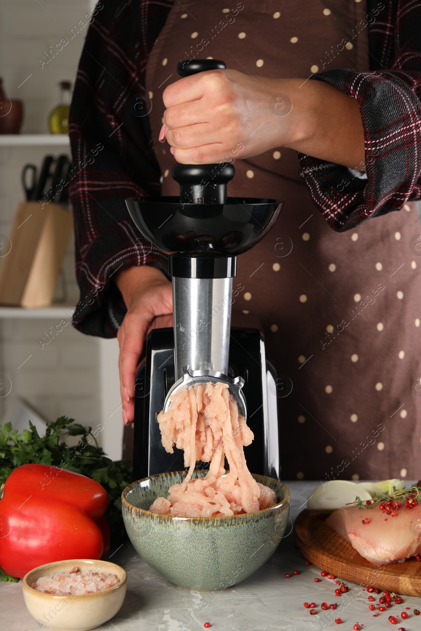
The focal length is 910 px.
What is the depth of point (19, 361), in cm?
232.2
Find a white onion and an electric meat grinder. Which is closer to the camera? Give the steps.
White onion: at (336, 494), depth ≈ 96.5 cm
Electric meat grinder: at (204, 308), depth ≈ 82.2 cm
Compare the depths: 82.2 < 96.5
Closer to the camera: electric meat grinder
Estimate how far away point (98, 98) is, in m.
1.286
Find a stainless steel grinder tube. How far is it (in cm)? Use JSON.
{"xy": [201, 311], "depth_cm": 82.2}
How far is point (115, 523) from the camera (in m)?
0.927
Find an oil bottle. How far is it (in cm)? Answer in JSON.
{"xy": [61, 110], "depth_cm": 204.4}
